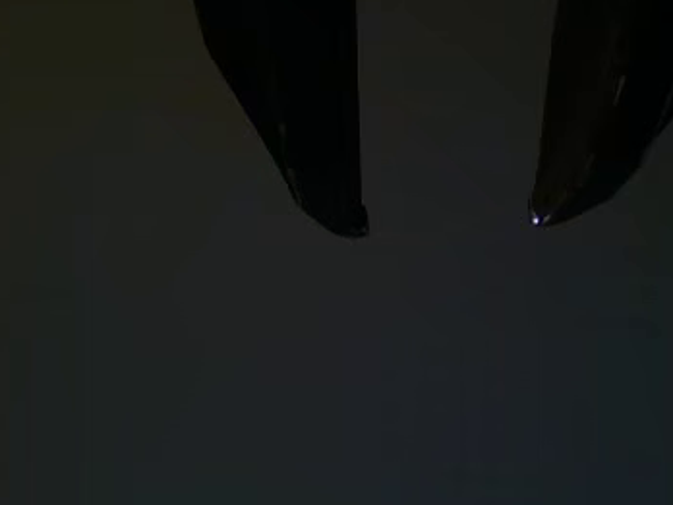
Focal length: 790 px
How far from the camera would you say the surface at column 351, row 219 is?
10.4 centimetres

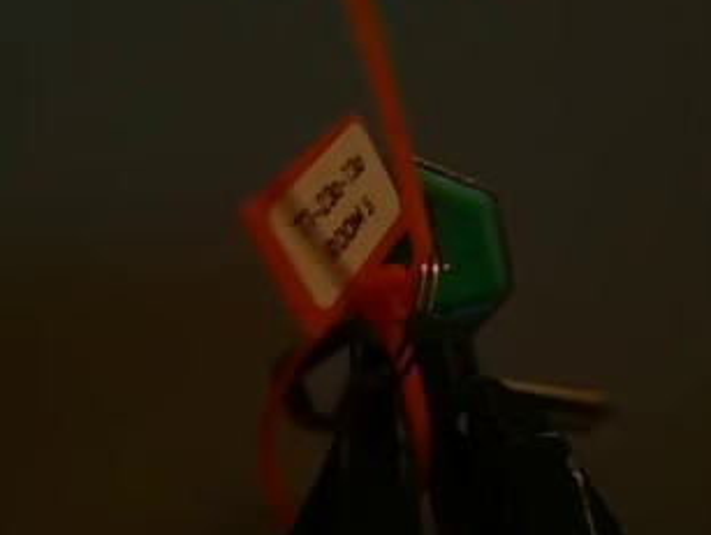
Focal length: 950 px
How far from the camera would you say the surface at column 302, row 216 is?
11.4 centimetres

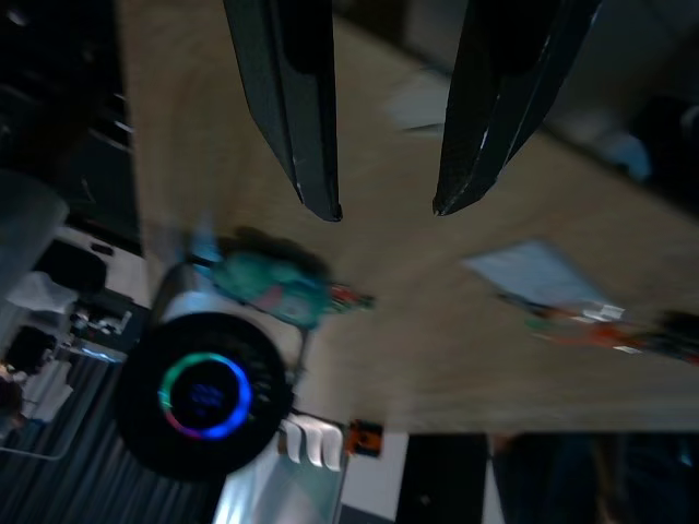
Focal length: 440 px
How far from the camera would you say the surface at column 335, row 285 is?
45.7 centimetres

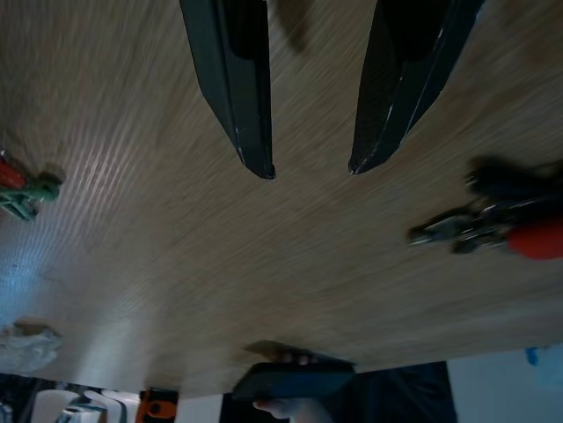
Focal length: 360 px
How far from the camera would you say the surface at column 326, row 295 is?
32.5 centimetres

